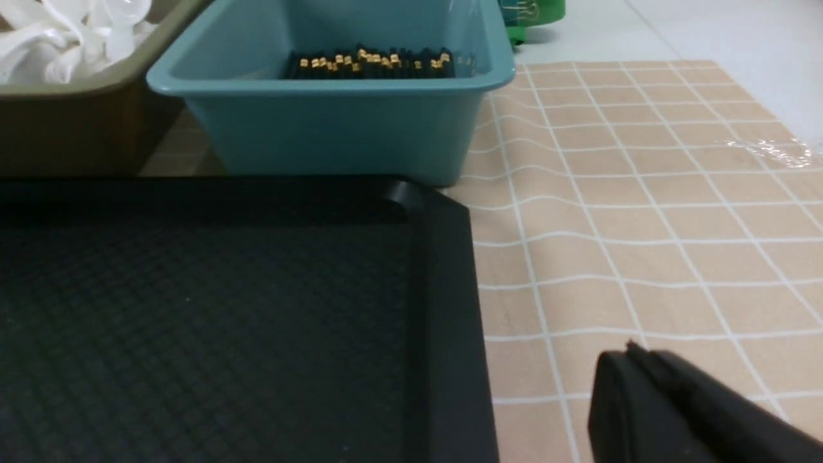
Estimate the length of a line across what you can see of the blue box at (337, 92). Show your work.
Actual span ~ 19.7 cm
Edge pixels: (159, 92), (485, 92)
Span in pixels = 485 - 159 = 326 px
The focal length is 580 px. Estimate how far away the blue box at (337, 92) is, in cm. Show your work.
Distance from the camera = focal length * actual span / span in pixels = 580 * 19.7 / 326 = 35.0 cm
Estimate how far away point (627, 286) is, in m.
0.341
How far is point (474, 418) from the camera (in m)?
0.242
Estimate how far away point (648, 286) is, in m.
0.340
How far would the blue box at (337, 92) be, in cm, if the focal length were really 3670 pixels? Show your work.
Distance from the camera = focal length * actual span / span in pixels = 3670 * 19.7 / 326 = 221.8 cm
